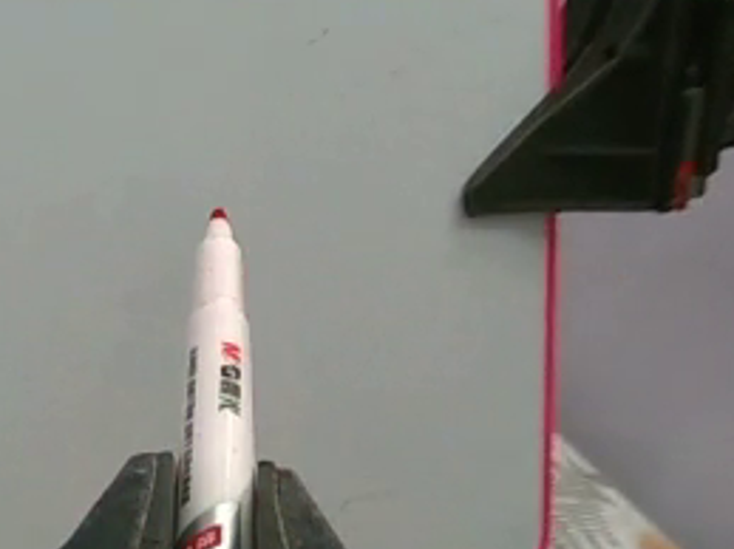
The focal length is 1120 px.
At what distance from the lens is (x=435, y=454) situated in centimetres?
45.9

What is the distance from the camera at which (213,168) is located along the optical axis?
1.254 feet

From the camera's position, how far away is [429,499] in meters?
0.461

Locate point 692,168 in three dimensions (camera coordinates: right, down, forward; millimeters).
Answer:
(128, -41, 463)

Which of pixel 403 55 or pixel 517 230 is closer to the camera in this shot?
pixel 403 55

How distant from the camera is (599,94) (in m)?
0.451

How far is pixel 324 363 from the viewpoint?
42.1cm

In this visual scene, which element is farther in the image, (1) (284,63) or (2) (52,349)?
(1) (284,63)

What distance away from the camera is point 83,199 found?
35.8 cm

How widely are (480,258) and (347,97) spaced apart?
0.092 metres

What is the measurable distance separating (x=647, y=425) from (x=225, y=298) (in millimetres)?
768

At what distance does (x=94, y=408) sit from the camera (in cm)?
37.1

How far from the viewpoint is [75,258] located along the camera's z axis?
0.360 m

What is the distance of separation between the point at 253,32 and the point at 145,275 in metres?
0.090

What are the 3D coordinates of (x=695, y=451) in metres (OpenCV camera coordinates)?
(0.247, 0.136, 0.872)

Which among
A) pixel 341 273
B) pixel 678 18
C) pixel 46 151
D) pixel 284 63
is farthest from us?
pixel 678 18

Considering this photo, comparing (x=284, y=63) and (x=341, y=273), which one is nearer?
(x=284, y=63)

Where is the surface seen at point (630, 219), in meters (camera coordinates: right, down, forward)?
(0.195, -0.040, 0.872)

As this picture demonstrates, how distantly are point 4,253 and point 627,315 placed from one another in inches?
24.58

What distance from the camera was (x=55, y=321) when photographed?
0.360 metres

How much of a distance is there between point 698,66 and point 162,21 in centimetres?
21.9

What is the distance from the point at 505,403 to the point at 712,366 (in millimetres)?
427

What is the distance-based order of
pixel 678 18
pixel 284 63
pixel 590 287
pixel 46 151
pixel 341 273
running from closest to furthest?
1. pixel 46 151
2. pixel 284 63
3. pixel 341 273
4. pixel 678 18
5. pixel 590 287
